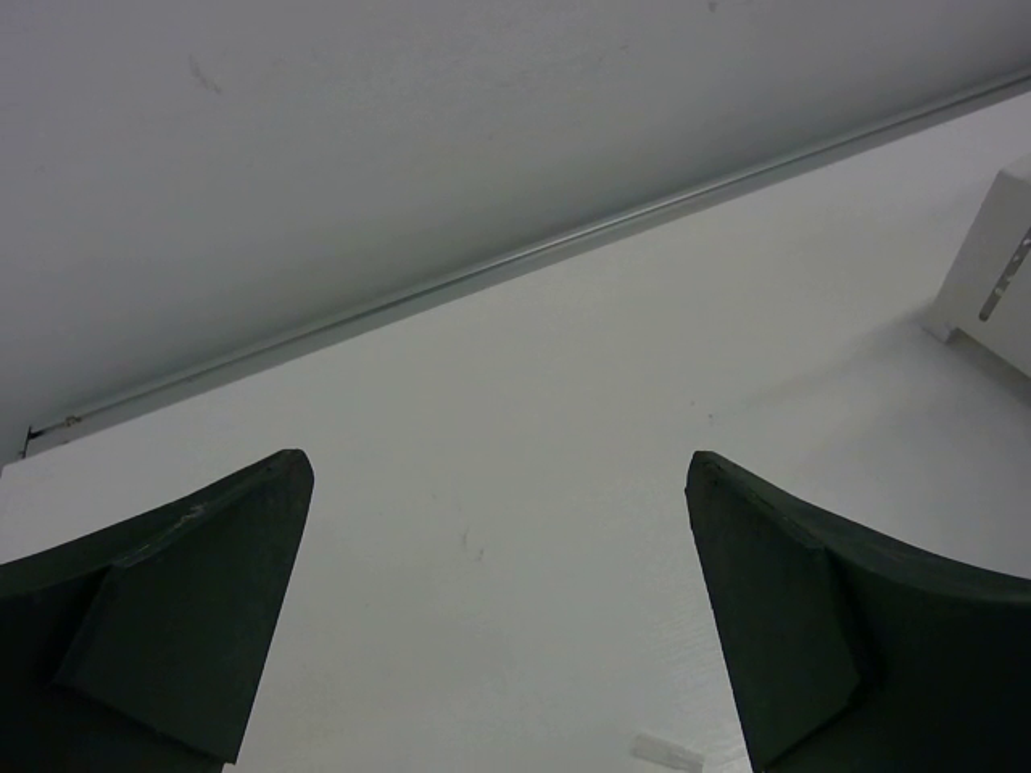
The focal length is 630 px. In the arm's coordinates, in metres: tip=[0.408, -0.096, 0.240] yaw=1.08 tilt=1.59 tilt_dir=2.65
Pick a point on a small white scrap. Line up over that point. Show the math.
Small white scrap: pixel (653, 749)
Where the gripper would land: (590, 713)
Offset right in the image ≈ 0.030 m
Offset up in the image ≈ -0.018 m
Image right, in the arm's axes = (cos(yaw), sin(yaw)) = (cos(1.08), sin(1.08)) = (0.471, 0.882)
Image up, in the arm's axes = (-sin(yaw), cos(yaw)) = (-0.882, 0.471)
Move = offset right * image right + offset up * image up = 0.030 * (0.471, 0.882) + (-0.018) * (-0.882, 0.471) = (0.030, 0.018) m
Goal = tip + move = (0.408, -0.096) + (0.030, 0.018) = (0.438, -0.078) m
Length of the move = sqrt(0.030^2 + 0.018^2) = 0.035 m
Already lined up (within 0.02 m)? 0.035 >= 0.02, so no
